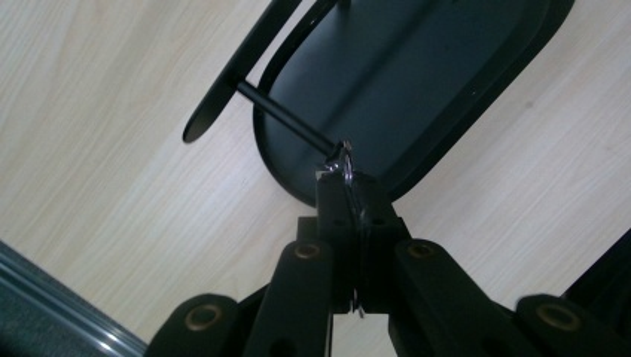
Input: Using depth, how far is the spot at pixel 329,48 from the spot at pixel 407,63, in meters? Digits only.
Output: 0.066
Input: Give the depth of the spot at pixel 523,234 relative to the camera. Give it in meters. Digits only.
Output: 0.297
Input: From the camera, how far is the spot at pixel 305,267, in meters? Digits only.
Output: 0.068
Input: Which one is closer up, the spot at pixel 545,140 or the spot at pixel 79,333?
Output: spot at pixel 545,140
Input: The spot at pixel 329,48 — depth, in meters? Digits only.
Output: 0.270
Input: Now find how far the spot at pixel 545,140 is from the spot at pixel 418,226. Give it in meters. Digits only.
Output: 0.134
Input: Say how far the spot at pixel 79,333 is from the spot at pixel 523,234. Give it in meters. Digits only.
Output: 1.432
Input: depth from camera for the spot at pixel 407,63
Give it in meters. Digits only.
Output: 0.272
